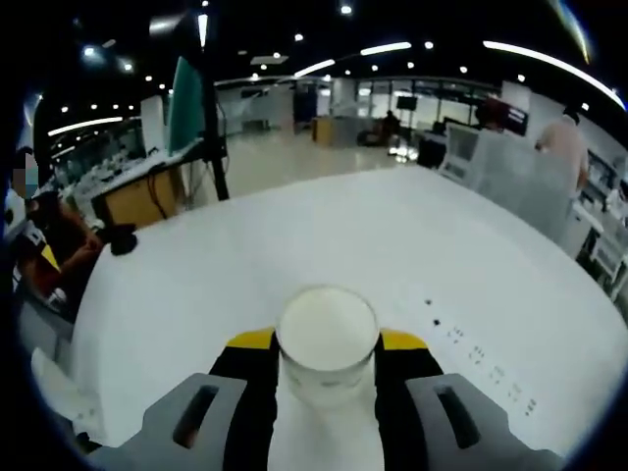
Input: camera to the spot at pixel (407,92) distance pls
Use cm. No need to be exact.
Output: 450 cm
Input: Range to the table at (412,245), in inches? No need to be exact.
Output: 14 in
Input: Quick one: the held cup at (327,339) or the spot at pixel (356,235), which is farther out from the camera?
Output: the spot at pixel (356,235)
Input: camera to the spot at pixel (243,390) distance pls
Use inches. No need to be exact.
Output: 2 in
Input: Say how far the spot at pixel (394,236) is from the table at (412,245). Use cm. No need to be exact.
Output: 4 cm
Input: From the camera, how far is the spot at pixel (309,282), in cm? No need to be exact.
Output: 28 cm
